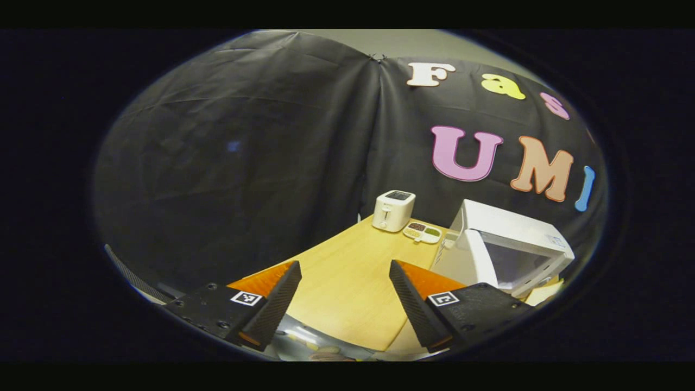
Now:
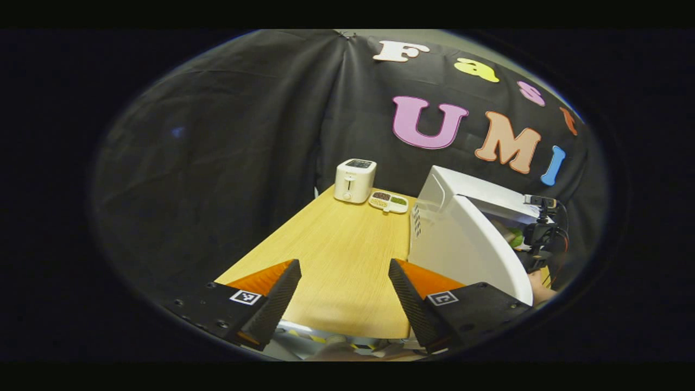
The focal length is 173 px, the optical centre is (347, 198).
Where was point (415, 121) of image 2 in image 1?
[453, 152]
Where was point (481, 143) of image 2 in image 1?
[517, 173]
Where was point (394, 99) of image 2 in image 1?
[432, 129]
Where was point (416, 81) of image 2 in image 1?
[450, 108]
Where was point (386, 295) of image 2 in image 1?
[393, 311]
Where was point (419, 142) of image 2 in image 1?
[457, 174]
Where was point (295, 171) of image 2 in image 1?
[341, 198]
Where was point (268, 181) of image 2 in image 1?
[315, 204]
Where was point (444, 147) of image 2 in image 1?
[482, 179]
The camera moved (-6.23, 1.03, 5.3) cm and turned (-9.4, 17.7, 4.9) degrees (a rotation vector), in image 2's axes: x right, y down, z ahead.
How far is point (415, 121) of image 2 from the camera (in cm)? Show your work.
In image 1: (453, 152)
Lens distortion: too large to triangulate
Depth by eye ≈ 62.1 cm
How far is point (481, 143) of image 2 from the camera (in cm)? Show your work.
In image 1: (517, 173)
Lens distortion: too large to triangulate
Depth by eye ≈ 52.3 cm
